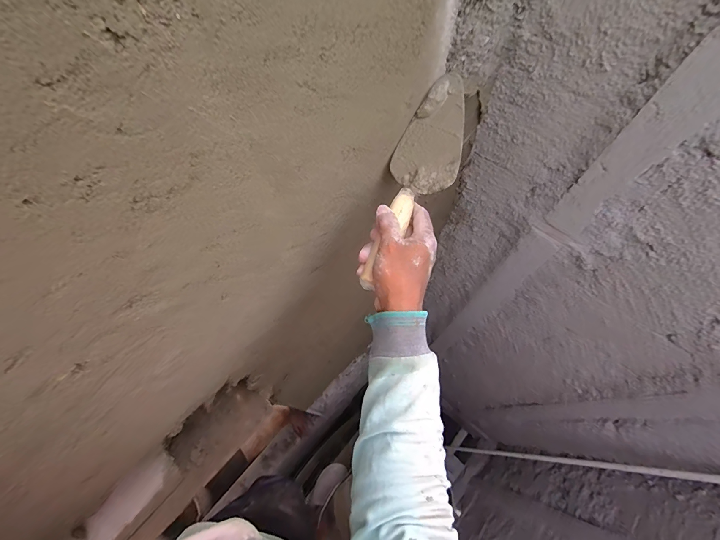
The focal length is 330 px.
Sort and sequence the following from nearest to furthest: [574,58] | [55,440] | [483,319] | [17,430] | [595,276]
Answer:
[17,430], [55,440], [574,58], [595,276], [483,319]

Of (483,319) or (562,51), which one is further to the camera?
(483,319)

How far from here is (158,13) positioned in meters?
0.16

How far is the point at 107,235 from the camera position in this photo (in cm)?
21.5

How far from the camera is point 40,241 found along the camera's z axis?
18.7 cm

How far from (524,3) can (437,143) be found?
286mm

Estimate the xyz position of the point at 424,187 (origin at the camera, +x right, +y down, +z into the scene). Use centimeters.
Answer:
(8.3, -10.7, 42.5)

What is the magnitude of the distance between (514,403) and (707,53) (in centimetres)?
158.3

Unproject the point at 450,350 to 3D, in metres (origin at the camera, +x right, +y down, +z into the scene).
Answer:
(0.486, 0.436, 1.755)

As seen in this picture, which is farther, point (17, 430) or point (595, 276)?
point (595, 276)

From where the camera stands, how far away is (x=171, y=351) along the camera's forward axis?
1.138ft

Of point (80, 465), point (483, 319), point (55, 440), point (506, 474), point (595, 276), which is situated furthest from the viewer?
point (506, 474)

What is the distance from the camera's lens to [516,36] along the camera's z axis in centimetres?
53.3

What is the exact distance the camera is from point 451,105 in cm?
41.2

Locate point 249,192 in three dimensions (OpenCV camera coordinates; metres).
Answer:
(-0.098, -0.069, 0.290)

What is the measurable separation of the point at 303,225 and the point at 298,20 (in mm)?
206

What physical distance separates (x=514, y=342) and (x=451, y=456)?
171.9 centimetres

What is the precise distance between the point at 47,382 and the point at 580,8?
2.460ft

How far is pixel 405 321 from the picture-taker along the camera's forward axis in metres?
0.32

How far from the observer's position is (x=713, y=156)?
47.4 cm

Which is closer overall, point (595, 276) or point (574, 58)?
point (574, 58)

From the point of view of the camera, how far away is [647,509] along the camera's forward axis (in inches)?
42.13

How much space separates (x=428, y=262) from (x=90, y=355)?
31.3 centimetres
